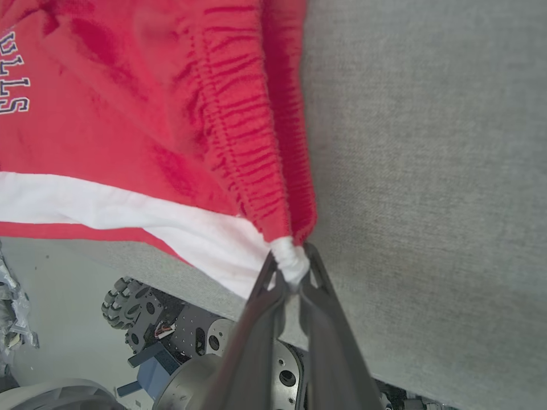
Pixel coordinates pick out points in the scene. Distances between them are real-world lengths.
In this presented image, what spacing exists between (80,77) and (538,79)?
19.1cm

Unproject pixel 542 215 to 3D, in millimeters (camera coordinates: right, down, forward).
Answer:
(78, 3, 75)

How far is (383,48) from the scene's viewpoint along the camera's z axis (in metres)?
0.09

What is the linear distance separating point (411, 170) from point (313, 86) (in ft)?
0.16

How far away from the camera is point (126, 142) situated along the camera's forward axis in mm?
143

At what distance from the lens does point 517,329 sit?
81 mm

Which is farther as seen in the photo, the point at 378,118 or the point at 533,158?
the point at 378,118

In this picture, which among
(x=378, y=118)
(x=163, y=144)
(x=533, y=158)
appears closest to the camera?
(x=533, y=158)

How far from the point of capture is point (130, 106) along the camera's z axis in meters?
0.13

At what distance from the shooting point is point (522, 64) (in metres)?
0.07

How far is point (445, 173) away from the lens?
0.09 m

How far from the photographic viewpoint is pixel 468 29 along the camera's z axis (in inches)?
3.18

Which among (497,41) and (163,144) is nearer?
(497,41)

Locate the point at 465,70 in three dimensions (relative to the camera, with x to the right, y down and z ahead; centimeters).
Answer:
(5.7, -4.0, 8.2)

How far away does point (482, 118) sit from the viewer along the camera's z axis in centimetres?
8.1

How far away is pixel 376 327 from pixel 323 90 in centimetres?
9.4

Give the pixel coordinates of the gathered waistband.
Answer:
[249, 131]

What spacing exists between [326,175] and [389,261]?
41 mm
